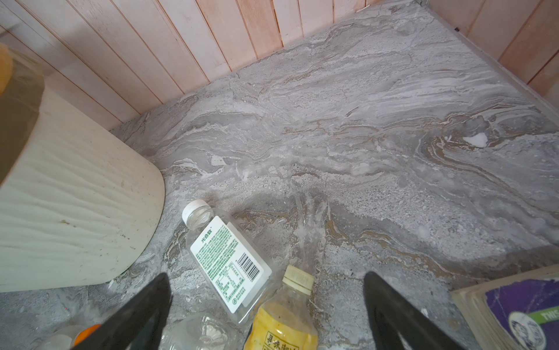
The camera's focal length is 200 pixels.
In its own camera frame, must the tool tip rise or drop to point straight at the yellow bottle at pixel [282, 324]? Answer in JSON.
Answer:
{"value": "down"}
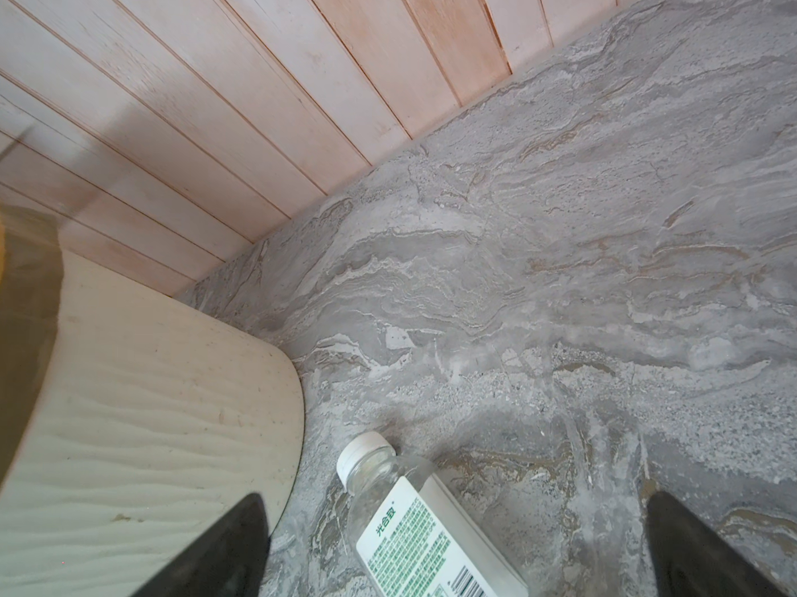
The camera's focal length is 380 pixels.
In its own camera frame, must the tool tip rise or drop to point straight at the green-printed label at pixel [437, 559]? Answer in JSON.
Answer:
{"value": "down"}
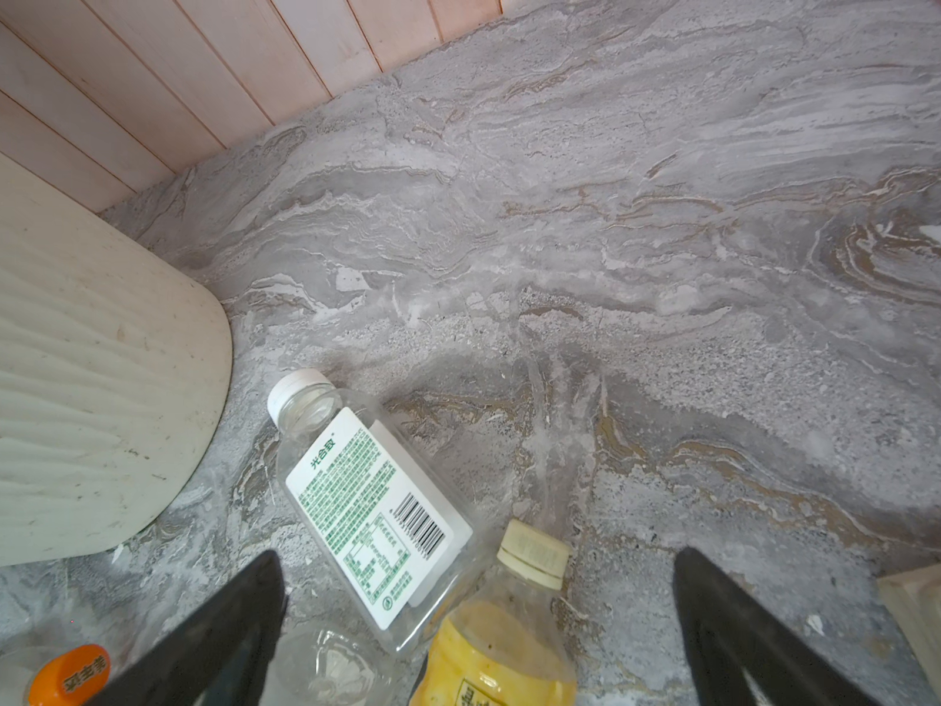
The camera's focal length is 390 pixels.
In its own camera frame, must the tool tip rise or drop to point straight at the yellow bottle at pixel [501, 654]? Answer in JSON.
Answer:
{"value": "down"}
